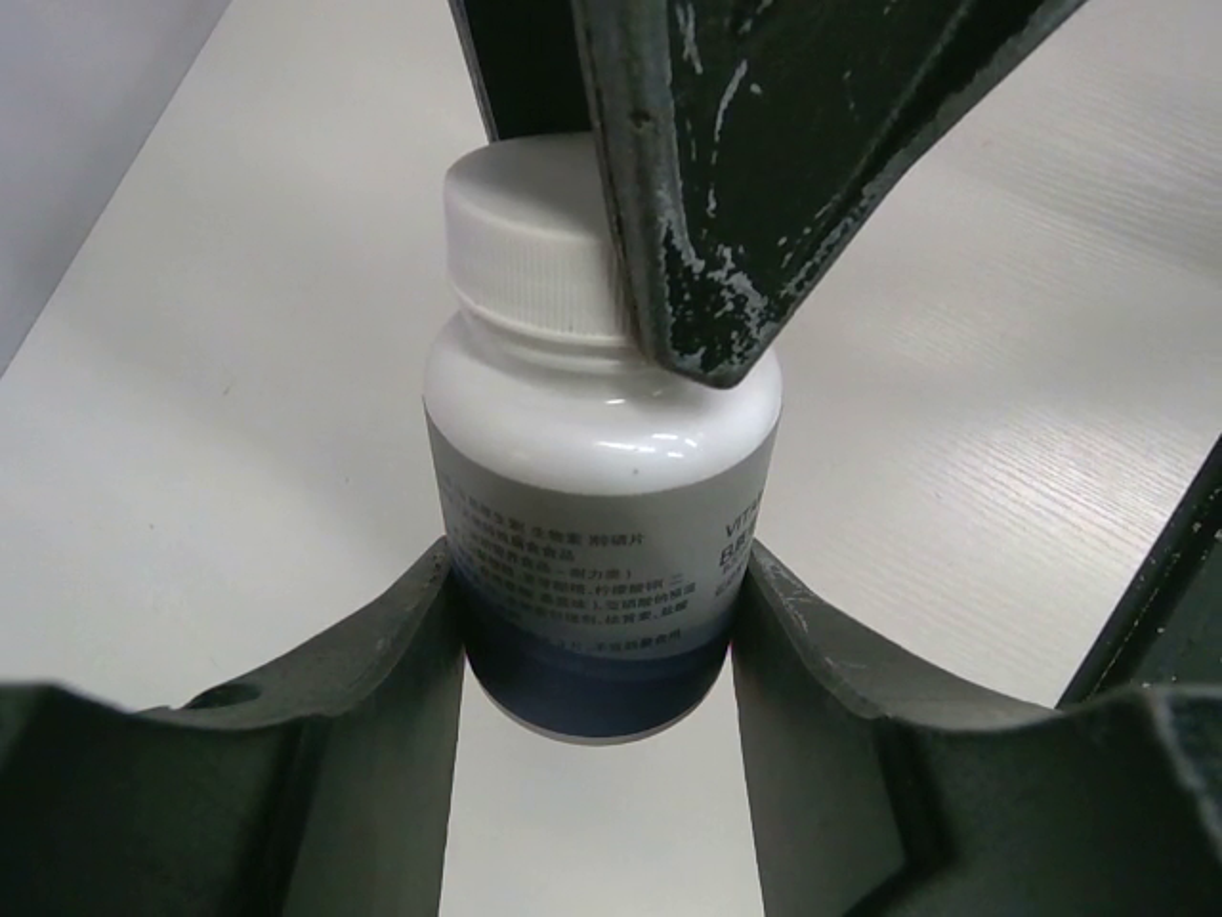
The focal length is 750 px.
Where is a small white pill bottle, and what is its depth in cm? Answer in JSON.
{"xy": [600, 478], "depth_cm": 9.1}
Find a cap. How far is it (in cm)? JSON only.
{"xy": [527, 234], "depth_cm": 8.0}
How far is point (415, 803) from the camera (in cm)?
9.9
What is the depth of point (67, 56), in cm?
47.5
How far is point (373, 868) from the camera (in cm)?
8.3
